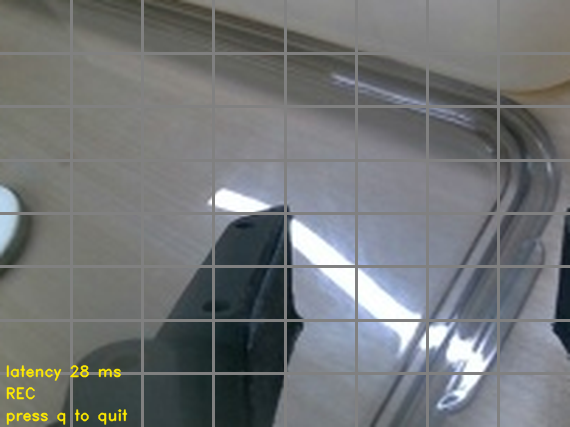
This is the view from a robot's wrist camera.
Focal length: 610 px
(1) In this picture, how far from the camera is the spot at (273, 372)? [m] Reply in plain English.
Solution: Maybe 0.084m.
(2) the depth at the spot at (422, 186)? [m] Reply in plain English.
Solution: Somewhere near 0.157m.
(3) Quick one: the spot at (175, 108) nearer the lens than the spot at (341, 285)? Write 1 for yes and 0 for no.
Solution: 0
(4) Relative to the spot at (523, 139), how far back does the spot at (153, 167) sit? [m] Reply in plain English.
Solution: Something like 0.040m.
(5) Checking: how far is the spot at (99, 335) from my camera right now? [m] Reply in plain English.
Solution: Maybe 0.168m.
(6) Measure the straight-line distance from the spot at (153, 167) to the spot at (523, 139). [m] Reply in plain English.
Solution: Estimated: 0.110m.
